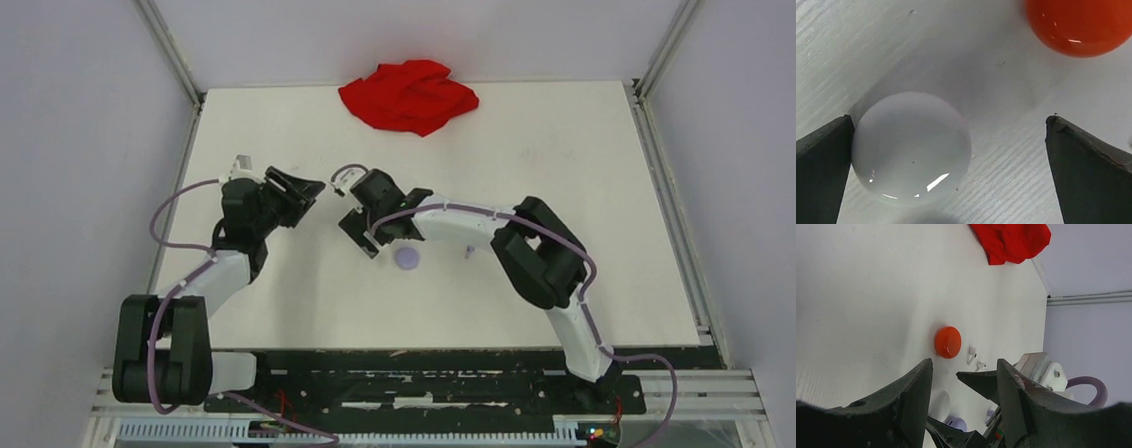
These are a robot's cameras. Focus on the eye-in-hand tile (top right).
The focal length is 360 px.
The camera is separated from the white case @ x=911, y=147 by 14cm.
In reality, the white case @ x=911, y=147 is 5cm wide.
